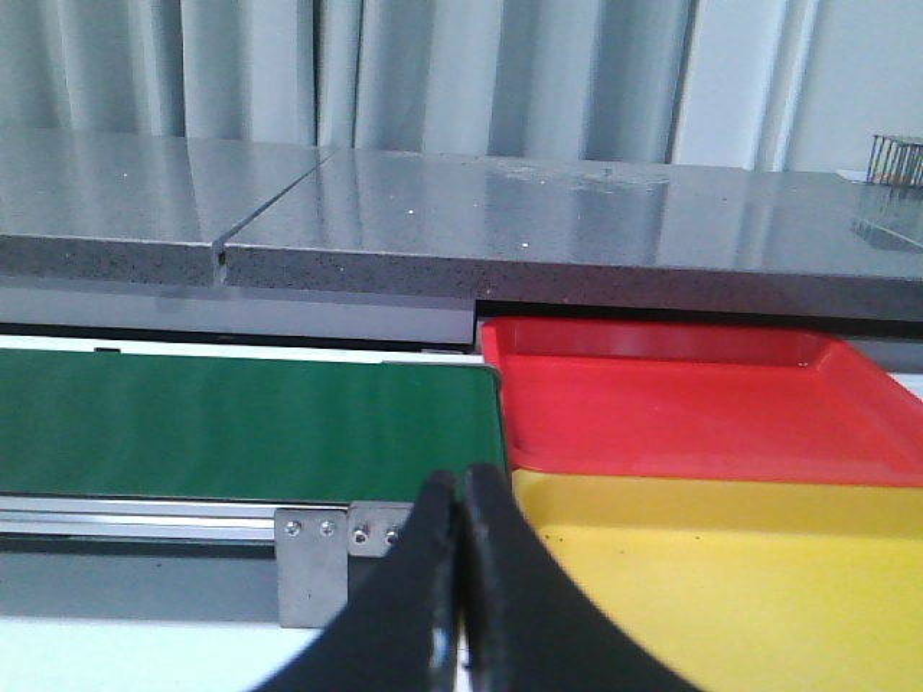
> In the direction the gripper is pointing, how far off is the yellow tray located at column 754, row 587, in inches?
approx. 8.4 inches
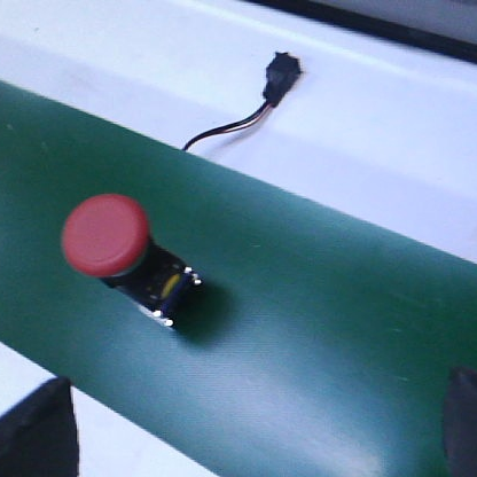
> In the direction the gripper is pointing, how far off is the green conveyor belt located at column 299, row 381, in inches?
approx. 5.3 inches
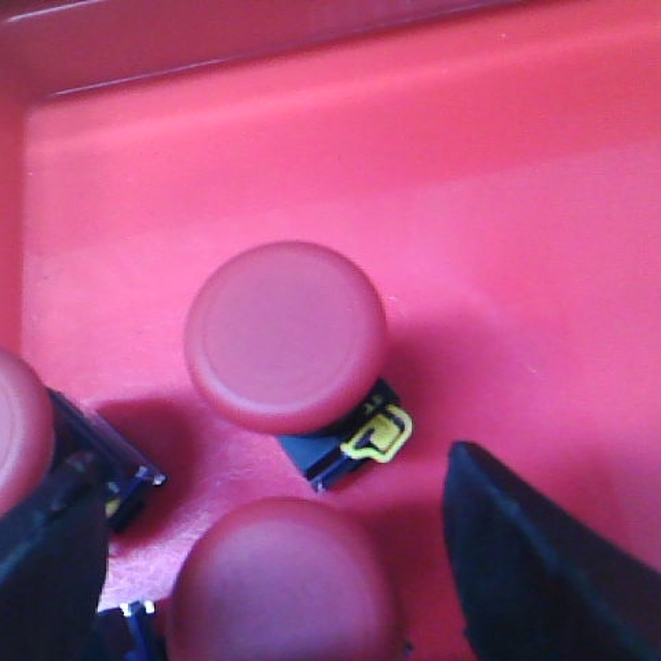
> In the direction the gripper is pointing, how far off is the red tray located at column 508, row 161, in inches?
approx. 4.9 inches
